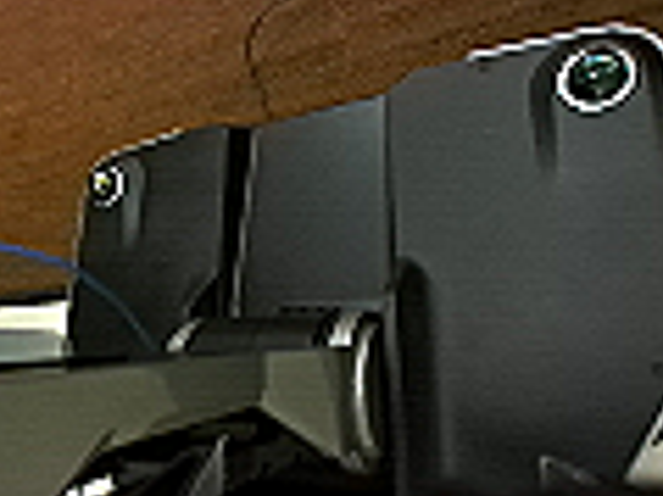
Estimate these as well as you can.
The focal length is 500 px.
From the camera, pixel (x=587, y=158) is more distant than pixel (x=337, y=342) by six centimetres.
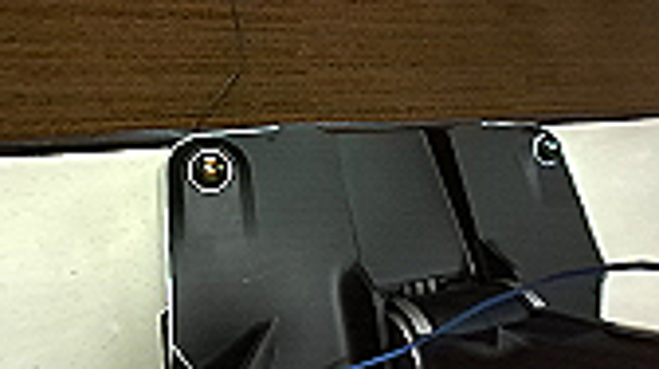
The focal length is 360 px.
From the camera, pixel (x=174, y=80) is more distant than pixel (x=209, y=261) by twenty-nine centimetres.
